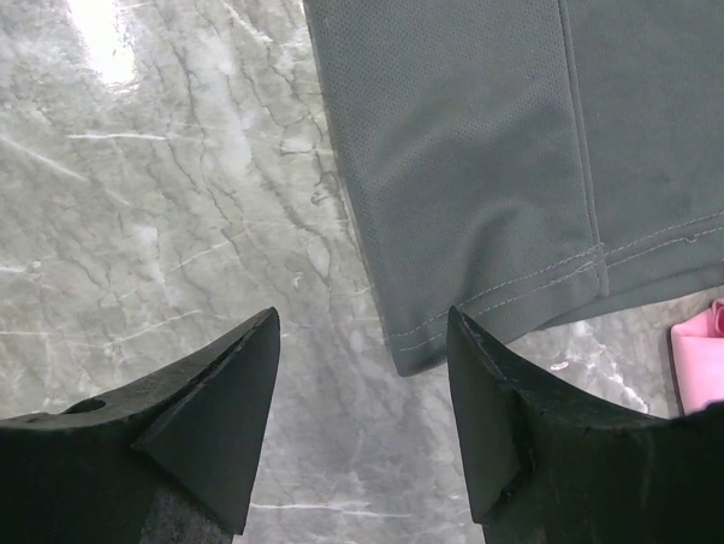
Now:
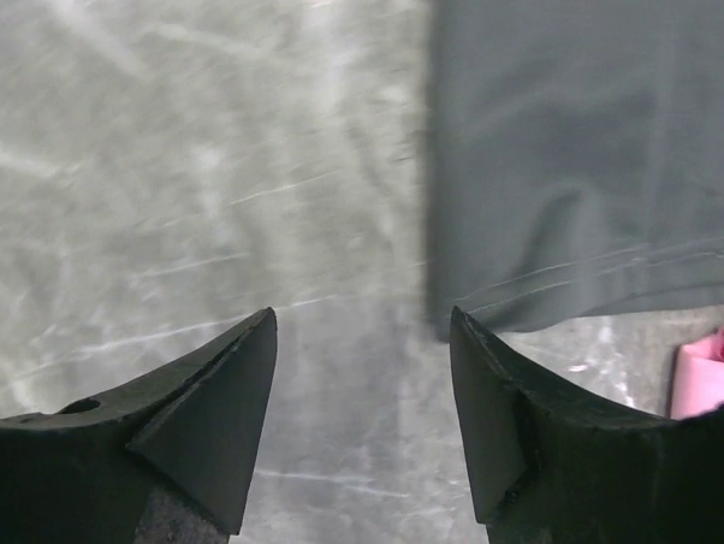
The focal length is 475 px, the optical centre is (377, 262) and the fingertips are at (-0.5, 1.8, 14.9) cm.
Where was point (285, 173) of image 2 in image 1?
[217, 233]
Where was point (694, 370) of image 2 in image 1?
[689, 351]
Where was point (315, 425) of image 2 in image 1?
[299, 456]
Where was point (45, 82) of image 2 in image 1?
[2, 198]
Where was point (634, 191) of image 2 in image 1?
[568, 199]
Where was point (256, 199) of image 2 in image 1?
[196, 259]
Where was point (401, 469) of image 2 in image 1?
[396, 490]
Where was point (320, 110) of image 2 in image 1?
[234, 172]
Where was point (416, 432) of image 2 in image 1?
[402, 451]
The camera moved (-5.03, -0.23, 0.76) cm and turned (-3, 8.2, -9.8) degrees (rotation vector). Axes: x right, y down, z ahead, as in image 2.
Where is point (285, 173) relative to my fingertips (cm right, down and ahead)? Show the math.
Match in image 1: (217, 233)
Lens distortion: small
Corrected for the turn = (217, 233) rotated by (3, -8.2, 9.8) degrees = (146, 171)
Shift in x = 146 − 285 = -139 px
Pixels from centre = 146 − 377 = -231 px
Depth = (focal length × move right − pixels from centre × move ahead) ÷ shift = (475 × (-5.03) − (-231) × 0.76) ÷ (-139) = (-2389.25 − (-175.56)) ÷ (-139) = -2213.69 ÷ (-139) = 15.9 cm
Right of the camera = (x − centre x) × depth ÷ focal length = (285 − 377) × 15.9 ÷ 475 = -3.1 cm
Down from the camera = (y − centre y) × depth ÷ focal length = (173 − 262) × 15.9 ÷ 475 = -3.0 cm
From the fingertips = (right, down, depth) − fingertips = (-3.1, -3.0, 15.9) − (-0.5, 1.8, 14.9) = (-2.6, -4.8, 1.0) cm
Would the fingertips close on that exact spot? no
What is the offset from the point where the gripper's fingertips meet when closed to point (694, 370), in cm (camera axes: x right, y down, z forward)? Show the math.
Match in image 1: (689, 351)
Lens distortion: small
Corrected for the turn = (689, 351) rotated by (3, -8.2, 9.8) degrees = (582, 362)
Shift in x = 582 − 694 = -112 px
Pixels from centre = 582 − 377 = 205 px
Depth = (focal length × move right − pixels from centre × move ahead) ÷ shift = (475 × (-5.03) − 205 × 0.76) ÷ (-112) = (-2389.25 − 155.8) ÷ (-112) = -2545.05 ÷ (-112) = 22.7 cm
Right of the camera ≈ 15.3 cm
Down from the camera ≈ 5.2 cm
From the fingertips = (right, down, depth) − fingertips = (15.3, 5.2, 22.7) − (-0.5, 1.8, 14.9) = (15.8, 3.4, 7.8) cm
Would the fingertips close on that exact spot? no
